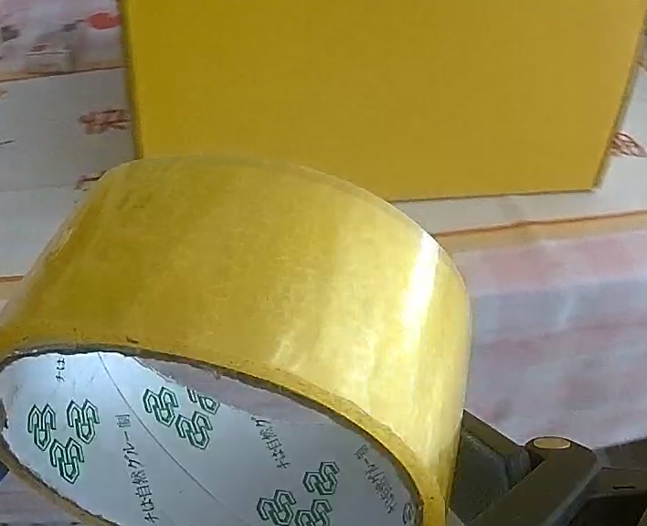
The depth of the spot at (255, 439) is 5 inches.
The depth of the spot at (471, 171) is 13 inches.
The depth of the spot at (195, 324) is 3 inches.
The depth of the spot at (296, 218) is 4 inches.
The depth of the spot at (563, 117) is 12 inches.
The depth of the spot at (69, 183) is 13 inches.
